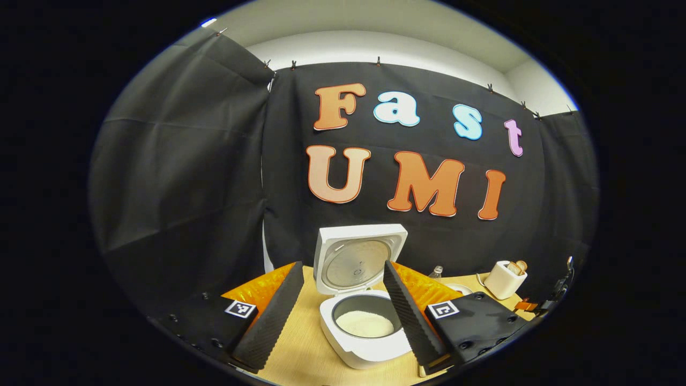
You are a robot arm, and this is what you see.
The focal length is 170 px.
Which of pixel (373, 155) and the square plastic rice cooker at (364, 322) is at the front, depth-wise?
The square plastic rice cooker at (364, 322) is nearer.
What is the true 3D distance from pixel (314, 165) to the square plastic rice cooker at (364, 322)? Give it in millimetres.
About 803 millimeters apart.
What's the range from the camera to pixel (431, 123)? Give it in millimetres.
710 millimeters, roughly.
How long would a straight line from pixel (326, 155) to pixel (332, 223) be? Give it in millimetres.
That's roughly 402 millimeters.
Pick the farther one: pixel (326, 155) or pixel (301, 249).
Probably pixel (301, 249).
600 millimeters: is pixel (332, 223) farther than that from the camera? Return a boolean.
true
